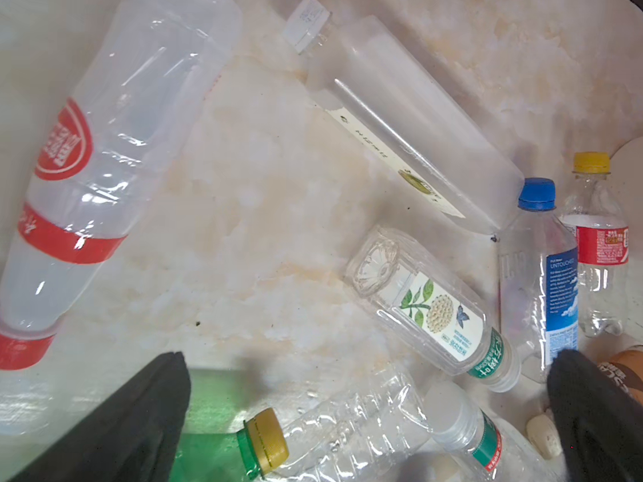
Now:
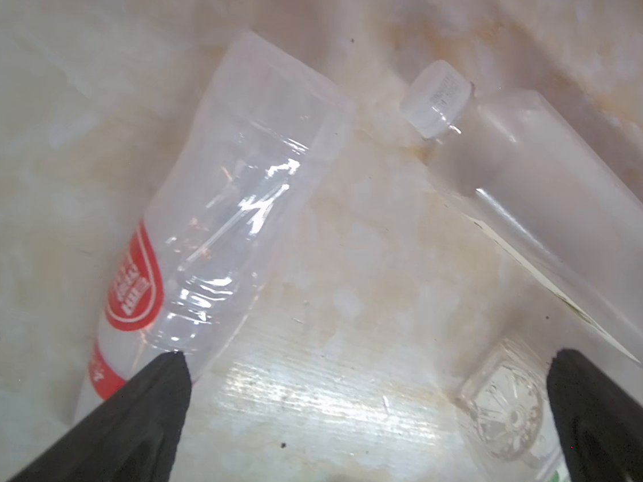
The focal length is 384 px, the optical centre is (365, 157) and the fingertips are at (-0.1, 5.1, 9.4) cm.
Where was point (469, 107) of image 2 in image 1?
[330, 28]
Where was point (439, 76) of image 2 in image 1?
[304, 2]
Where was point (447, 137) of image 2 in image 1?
[314, 49]
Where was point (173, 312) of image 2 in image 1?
[102, 162]
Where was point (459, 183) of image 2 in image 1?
[325, 83]
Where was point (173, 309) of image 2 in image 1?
[102, 159]
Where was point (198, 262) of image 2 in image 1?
[124, 121]
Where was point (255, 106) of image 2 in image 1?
[167, 0]
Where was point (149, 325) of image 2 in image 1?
[80, 172]
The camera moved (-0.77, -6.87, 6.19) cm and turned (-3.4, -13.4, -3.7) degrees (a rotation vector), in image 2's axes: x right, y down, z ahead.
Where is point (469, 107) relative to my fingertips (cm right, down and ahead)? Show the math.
Match in image 1: (330, 28)
Lens distortion: small
Corrected for the turn = (330, 28) rotated by (3.4, 13.4, 3.7) degrees = (430, 2)
Shift in y = 2 - 107 = -105 px
Pixels from centre = 2 - 157 = -155 px
Depth = (focal length * move down - pixels from centre * move ahead) / shift = (384 * (-6.87) - (-155) * 6.19) / (-105) = (-2638.08 - (-959.45)) / (-105) = -1678.63 / (-105) = 16.0 cm
Right of the camera: about 4.3 cm
Down from the camera: about -1.9 cm
From the fingertips = (right, down, depth) - fingertips = (4.3, -1.9, 16.0) - (-0.1, 5.1, 9.4) = (4.4, -7.0, 6.6) cm
Would closing now pinch that exact spot? no
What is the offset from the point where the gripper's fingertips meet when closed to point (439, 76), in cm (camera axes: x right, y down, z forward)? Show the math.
Match in image 1: (304, 2)
Lens distortion: small, but non-square pixels can throw off triangulation
Depth: about 16.4 cm
Right of the camera: about 3.1 cm
Down from the camera: about -3.2 cm
From the fingertips = (right, down, depth) - fingertips = (3.1, -3.2, 16.4) - (-0.1, 5.1, 9.4) = (3.2, -8.3, 7.0) cm
Would closing now pinch that exact spot? no
